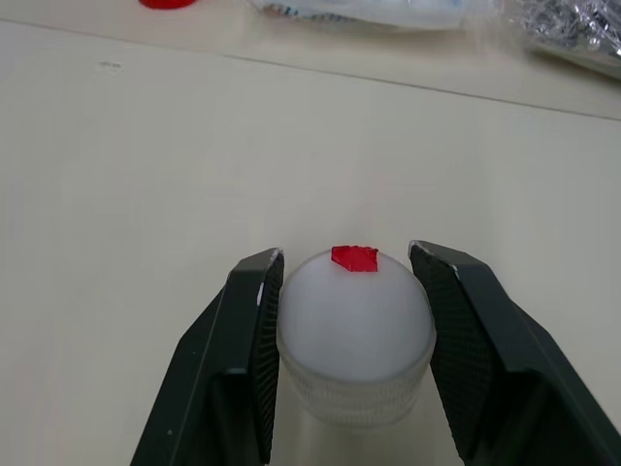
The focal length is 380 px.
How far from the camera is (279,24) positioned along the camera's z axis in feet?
0.694

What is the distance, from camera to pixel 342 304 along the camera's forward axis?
0.080m

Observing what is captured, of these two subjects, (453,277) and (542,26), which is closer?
(453,277)

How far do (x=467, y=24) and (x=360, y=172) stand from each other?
0.108m

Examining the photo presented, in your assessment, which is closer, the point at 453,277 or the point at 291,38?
the point at 453,277

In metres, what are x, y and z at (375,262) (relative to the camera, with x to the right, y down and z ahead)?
(0.015, 0.007, 0.088)

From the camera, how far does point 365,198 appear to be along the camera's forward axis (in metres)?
0.139

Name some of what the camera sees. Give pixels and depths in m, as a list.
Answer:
- cap (355, 336): 0.076 m

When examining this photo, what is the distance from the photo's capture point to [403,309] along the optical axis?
80mm

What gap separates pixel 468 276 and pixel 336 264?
0.029 metres

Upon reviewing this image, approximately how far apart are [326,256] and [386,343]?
0.082 ft

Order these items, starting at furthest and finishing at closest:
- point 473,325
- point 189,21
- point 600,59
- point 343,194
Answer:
point 189,21 > point 600,59 > point 343,194 > point 473,325

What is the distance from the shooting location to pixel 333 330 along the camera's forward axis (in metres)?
0.077

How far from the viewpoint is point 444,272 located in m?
0.079

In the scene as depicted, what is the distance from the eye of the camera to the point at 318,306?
81mm

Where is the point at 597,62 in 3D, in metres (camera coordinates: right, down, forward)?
(0.132, -0.077, 0.174)

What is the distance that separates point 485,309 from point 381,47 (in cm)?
17.1

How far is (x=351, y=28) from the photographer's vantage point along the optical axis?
0.188m
